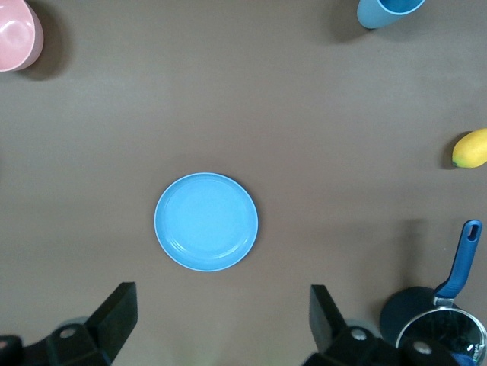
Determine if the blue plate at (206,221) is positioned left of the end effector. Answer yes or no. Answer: yes
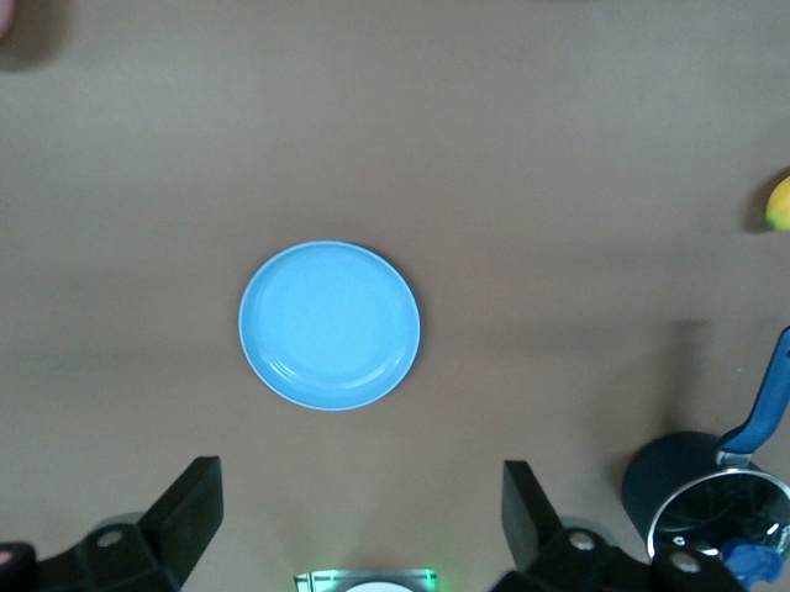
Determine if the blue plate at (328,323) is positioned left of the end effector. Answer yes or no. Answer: yes
